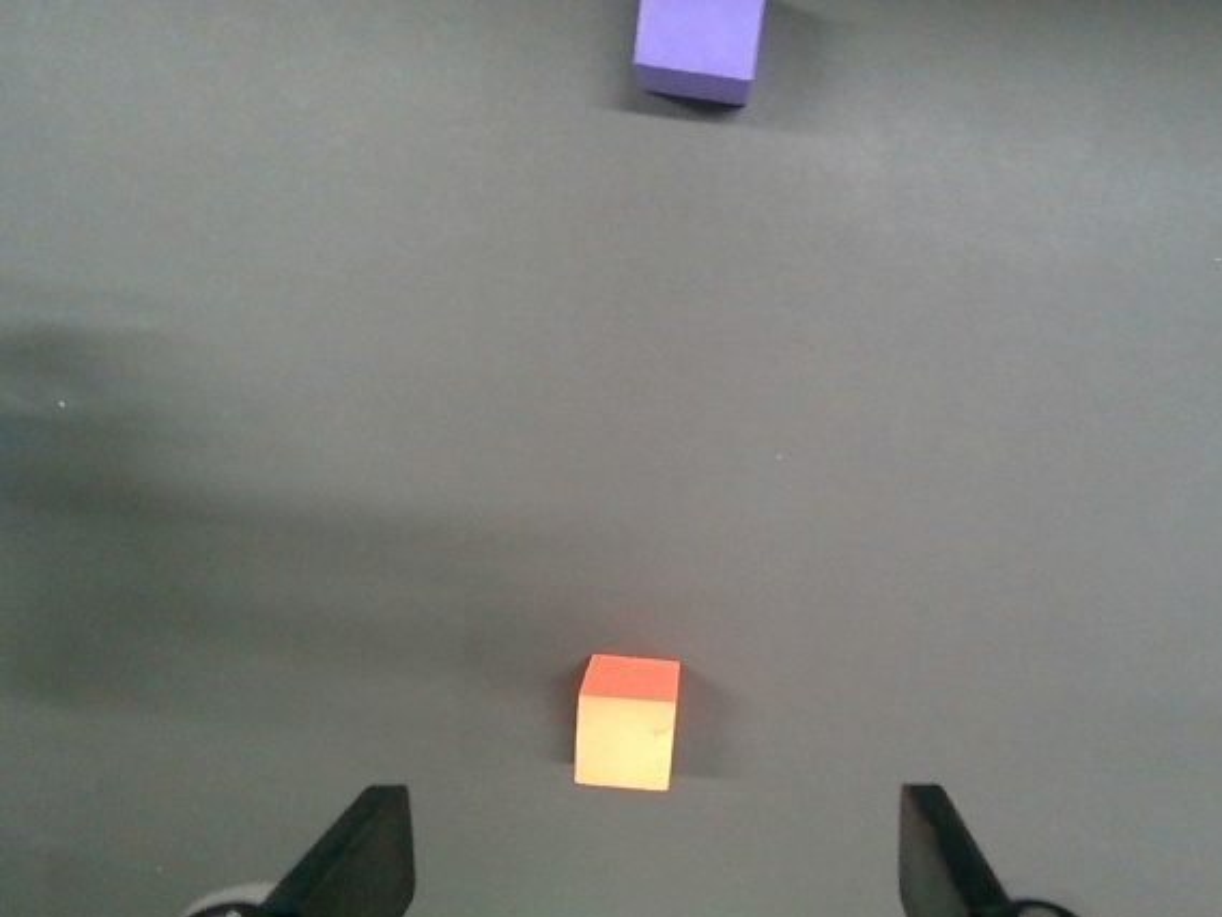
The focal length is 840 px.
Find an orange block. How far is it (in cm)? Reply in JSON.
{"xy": [629, 722], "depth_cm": 51.6}
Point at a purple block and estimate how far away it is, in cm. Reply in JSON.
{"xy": [700, 50], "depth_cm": 41.9}
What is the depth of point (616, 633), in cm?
56.1
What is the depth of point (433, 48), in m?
0.474
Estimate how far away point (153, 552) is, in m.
0.551
